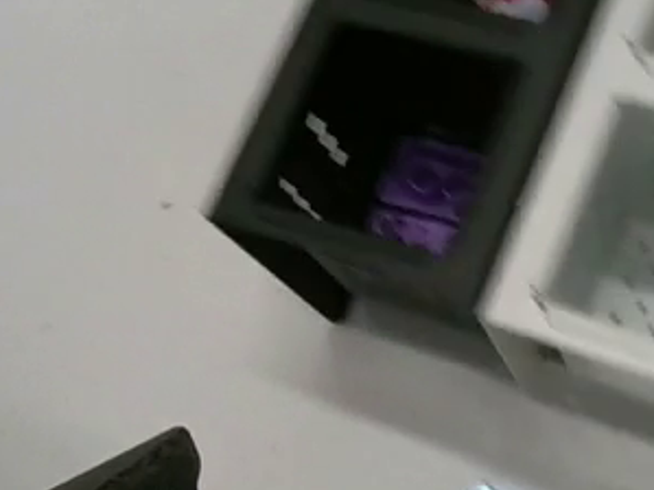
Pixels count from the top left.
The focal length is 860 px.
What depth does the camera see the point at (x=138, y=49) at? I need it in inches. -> It's roughly 21.2 in from the lens.
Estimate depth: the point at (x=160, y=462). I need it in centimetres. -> The camera is 13.4 cm from the point at (x=160, y=462).
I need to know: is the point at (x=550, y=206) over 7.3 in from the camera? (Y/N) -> Y
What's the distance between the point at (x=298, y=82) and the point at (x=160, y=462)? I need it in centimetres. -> Around 21.3 cm.
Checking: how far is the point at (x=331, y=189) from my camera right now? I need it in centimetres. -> The camera is 36.3 cm from the point at (x=331, y=189).
